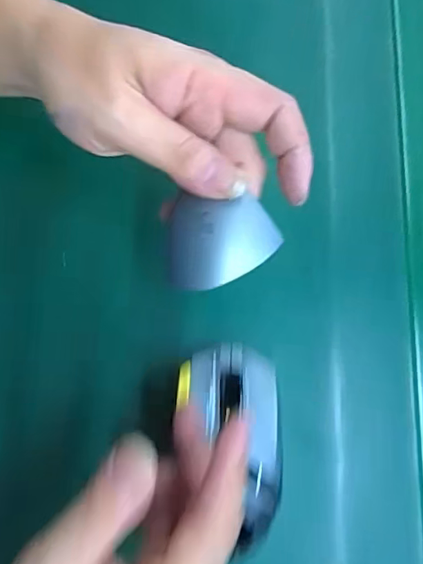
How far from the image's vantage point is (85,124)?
0.737 ft

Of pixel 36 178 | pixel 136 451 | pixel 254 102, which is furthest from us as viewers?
pixel 36 178

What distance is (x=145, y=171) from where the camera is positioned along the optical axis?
37.9 centimetres

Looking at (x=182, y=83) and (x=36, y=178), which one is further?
(x=36, y=178)

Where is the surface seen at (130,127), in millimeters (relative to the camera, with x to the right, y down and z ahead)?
(-35, -67, 218)

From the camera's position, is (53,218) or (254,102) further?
(53,218)

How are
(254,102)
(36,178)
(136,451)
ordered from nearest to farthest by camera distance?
(136,451) → (254,102) → (36,178)

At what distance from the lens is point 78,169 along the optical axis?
0.375 meters

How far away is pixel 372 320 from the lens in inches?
15.84

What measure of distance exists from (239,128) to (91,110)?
2.67 inches

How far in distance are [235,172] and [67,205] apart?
7.69 inches

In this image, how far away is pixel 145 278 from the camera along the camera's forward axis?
0.399 meters

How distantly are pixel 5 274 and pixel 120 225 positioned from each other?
95 mm

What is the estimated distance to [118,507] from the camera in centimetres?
20.4

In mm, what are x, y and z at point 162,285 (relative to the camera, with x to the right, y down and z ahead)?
(-39, 1, 400)

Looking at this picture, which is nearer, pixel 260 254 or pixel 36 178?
pixel 260 254

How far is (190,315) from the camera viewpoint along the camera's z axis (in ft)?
1.324

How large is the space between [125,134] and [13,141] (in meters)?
0.181

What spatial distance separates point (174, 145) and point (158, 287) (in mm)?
191

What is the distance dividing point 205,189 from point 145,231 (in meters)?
0.167

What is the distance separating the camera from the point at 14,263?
0.389 metres

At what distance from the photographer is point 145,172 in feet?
1.244

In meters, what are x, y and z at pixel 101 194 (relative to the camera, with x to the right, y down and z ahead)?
(-0.084, -0.068, 0.384)
